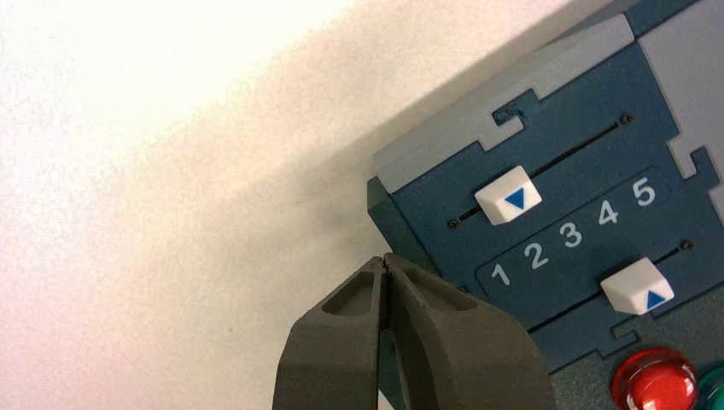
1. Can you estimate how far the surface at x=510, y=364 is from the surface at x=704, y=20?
The distance is about 0.139 m.
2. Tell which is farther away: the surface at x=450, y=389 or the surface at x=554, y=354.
Farther: the surface at x=554, y=354
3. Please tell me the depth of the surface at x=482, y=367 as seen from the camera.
Somewhere near 0.070 m.
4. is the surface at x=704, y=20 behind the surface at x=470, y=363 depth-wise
Yep.
